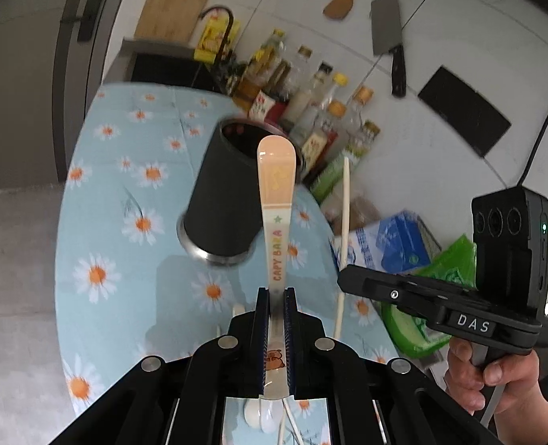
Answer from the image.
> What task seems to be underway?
A gripper is holding a long, flat utensil upright over the table, perhaps to put it in the dark container.
> So how far is the spot @ (262, 414) from the cleaver @ (390, 39)? Give it in m. A rough figure will do.
0.67
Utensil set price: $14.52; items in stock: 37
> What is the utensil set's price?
$14.52
> How much farther from the camera is the point at (349, 32) than the spot @ (262, 414)? Give it in m. A rough figure will do.
0.27
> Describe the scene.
A black two-fingered gripper holds a long, flat utensil over a light blue cloth with a daisy pattern. A dark cylindrical container stands on the cloth, with bottles and colourful packages along a white tiled wall. Another black device is held by a hand at the right.
> Tell me the depth offset from the point at (276, 413) to the point at (324, 237). Give it in m. A rough figure will do.
0.25
> Camera-to-green bag @ (448, 263) range? Give it in m. A rough figure will do.
0.32
